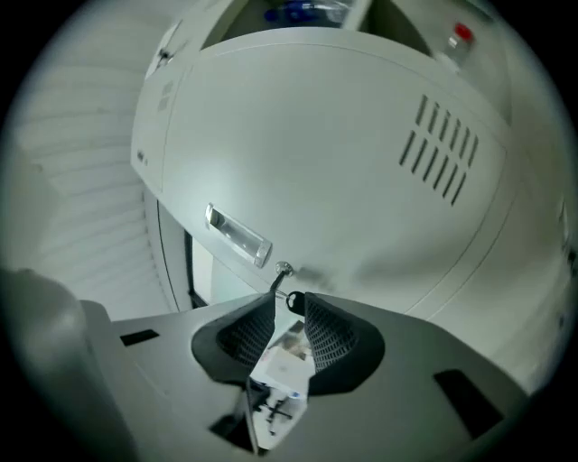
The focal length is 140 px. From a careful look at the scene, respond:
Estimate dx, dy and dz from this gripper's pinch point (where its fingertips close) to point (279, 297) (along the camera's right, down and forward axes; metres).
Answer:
(-0.007, 0.038, 0.062)

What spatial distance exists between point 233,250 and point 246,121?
158 mm

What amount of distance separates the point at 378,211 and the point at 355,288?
0.261 feet

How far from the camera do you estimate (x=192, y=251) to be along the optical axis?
1767 millimetres

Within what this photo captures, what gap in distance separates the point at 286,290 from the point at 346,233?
102 mm

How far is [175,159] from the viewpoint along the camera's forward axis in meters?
0.18

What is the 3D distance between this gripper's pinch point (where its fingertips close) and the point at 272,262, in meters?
0.05

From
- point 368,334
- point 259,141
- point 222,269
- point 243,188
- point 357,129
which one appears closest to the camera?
point 368,334

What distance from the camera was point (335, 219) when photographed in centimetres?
11.4

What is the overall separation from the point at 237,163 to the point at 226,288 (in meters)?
1.88

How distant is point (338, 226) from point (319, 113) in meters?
0.10

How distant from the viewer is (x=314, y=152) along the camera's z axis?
0.10 m

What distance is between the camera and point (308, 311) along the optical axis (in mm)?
98

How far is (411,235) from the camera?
0.299ft

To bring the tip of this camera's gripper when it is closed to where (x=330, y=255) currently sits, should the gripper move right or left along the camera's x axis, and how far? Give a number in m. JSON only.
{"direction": "right", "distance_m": 0.046}

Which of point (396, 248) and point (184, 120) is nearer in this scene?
point (396, 248)

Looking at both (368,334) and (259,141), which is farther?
(259,141)

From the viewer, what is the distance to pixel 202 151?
0.495 feet

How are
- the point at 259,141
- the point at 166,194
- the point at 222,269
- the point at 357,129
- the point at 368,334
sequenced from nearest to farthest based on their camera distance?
the point at 368,334 < the point at 357,129 < the point at 259,141 < the point at 166,194 < the point at 222,269

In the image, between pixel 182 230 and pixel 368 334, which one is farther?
pixel 182 230

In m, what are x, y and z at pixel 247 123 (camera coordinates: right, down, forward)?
(-0.044, -0.109, 0.117)

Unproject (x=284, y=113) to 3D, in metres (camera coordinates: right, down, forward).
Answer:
(-0.005, -0.104, 0.101)

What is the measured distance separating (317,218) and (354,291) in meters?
0.09

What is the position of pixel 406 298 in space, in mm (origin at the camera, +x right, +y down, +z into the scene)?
(119, 71, 105)

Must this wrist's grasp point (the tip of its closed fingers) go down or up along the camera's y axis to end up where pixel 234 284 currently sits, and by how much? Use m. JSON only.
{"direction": "down", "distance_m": 0.622}

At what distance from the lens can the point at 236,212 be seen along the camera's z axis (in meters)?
0.16

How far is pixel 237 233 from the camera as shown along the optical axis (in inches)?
6.49
